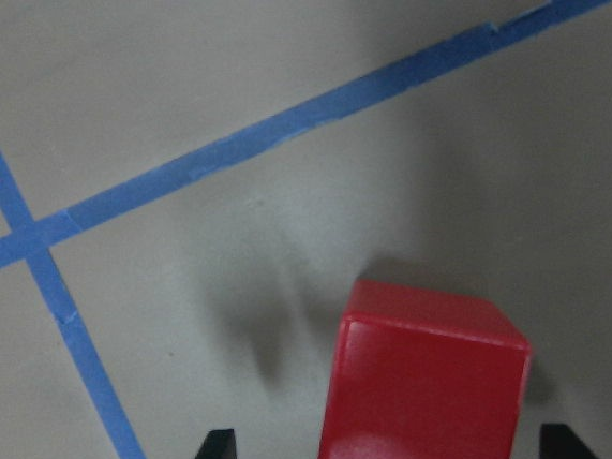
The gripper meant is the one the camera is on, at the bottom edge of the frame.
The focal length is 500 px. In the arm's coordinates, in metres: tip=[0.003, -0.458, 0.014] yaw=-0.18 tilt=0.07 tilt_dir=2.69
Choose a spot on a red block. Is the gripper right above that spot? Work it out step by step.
Red block: at (432, 364)
Spot straight below the gripper: (384, 437)
Offset right in the image ≈ 0.012 m
Offset up in the image ≈ 0.035 m
Image right, in the arm's axes = (cos(yaw), sin(yaw)) = (cos(-0.18), sin(-0.18)) = (0.984, -0.179)
Image up, in the arm's axes = (-sin(yaw), cos(yaw)) = (0.179, 0.984)
Move = offset right * image right + offset up * image up = 0.012 * (0.984, -0.179) + 0.035 * (0.179, 0.984) = (0.018, 0.032) m
Goal = tip + move = (0.003, -0.458) + (0.018, 0.032) = (0.021, -0.426) m
Length of the move = sqrt(0.018^2 + 0.032^2) = 0.037 m
Lined up (within 0.02 m)? 0.037 >= 0.02, so no
